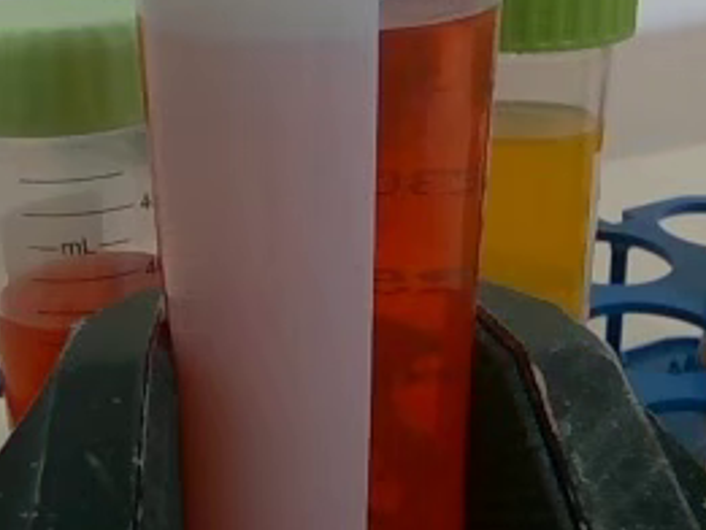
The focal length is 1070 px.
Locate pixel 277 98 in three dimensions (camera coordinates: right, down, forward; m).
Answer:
(-0.005, -0.011, 0.068)

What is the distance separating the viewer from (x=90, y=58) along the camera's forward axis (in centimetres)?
12.6

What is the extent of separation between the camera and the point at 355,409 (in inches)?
3.02

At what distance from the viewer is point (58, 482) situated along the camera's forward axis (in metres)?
0.07

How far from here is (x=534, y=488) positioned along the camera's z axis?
7.2 cm

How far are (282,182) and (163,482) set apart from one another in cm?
2.3

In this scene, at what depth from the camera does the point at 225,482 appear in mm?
81

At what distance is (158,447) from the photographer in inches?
2.90

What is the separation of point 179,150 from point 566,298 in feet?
0.38

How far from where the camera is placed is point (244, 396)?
77 millimetres

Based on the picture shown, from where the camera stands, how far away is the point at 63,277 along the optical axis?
0.453 ft

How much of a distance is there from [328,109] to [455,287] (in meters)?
0.02

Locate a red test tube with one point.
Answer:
(431, 252)

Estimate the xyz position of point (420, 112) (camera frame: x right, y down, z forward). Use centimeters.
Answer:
(0.4, -1.0, 7.1)

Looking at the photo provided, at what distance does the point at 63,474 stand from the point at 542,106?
0.11 m
